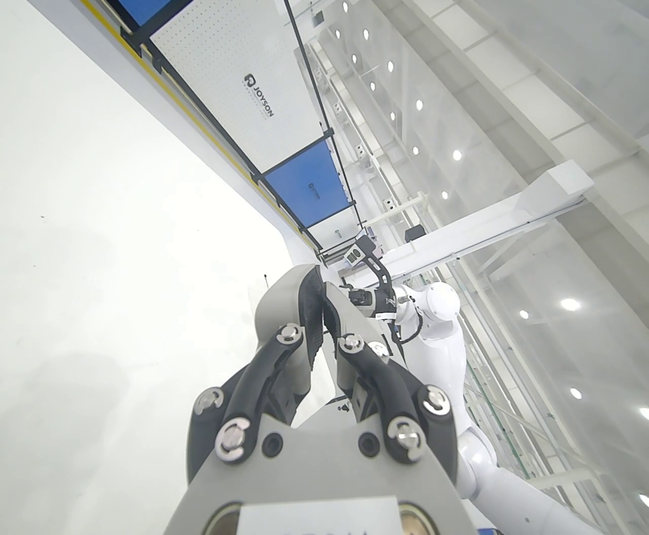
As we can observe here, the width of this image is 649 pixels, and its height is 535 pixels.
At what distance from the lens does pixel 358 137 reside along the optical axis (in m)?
4.93

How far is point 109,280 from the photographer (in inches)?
9.00

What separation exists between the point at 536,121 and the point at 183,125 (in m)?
4.04

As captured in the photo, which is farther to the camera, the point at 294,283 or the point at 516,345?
the point at 516,345

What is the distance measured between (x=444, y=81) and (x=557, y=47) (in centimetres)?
176.1

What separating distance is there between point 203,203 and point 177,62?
2068 millimetres

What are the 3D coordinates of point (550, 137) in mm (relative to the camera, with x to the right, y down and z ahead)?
(2864, -1832, 2763)

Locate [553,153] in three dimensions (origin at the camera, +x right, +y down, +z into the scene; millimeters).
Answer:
(2917, -1642, 2792)

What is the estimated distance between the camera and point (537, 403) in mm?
3778

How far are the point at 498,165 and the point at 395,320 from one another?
173.61 inches

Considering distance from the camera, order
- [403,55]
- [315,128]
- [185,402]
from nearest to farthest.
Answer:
[185,402], [315,128], [403,55]

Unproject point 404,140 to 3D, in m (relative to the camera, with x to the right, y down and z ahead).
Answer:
(1.767, -3.002, 4.784)

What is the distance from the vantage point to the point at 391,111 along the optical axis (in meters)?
4.83

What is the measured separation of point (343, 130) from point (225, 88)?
3720mm

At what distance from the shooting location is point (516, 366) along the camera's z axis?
4055mm

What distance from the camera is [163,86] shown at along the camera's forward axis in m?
1.64

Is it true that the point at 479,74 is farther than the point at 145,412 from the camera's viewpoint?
Yes

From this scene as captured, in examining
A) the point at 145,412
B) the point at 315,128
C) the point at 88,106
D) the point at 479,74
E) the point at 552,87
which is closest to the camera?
the point at 145,412

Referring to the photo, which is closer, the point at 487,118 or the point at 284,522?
the point at 284,522

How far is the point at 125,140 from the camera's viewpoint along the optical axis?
1.059ft

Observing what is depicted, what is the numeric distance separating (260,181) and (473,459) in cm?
289.4

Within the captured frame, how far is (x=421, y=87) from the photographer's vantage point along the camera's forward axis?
4031 millimetres

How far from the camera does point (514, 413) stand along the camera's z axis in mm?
4318
